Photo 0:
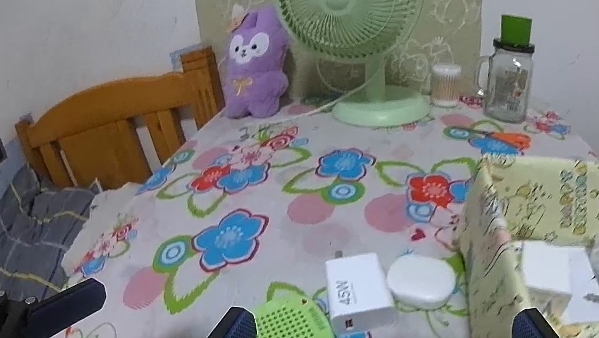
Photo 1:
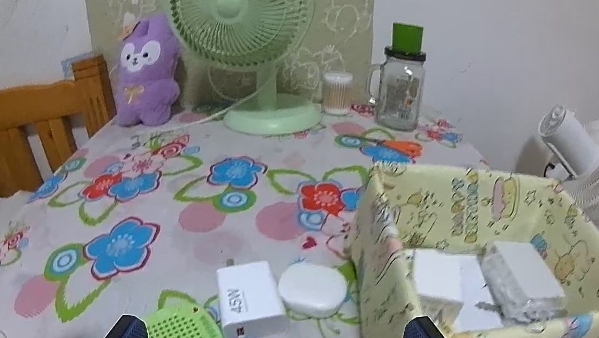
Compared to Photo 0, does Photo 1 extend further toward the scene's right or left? right
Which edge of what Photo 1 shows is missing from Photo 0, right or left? right
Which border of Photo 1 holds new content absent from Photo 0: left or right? right
